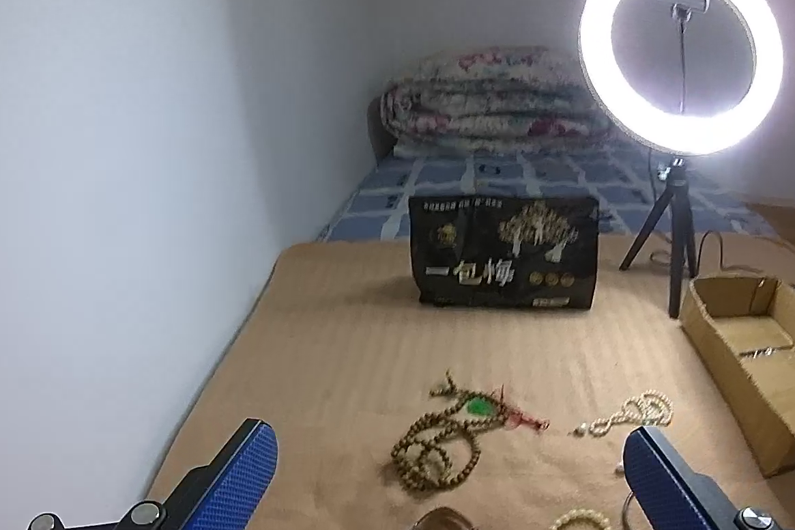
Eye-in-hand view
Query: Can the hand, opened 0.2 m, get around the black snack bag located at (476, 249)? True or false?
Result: true
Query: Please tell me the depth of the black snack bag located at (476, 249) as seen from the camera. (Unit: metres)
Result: around 0.52 m
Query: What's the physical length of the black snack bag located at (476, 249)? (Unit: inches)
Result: around 9 in
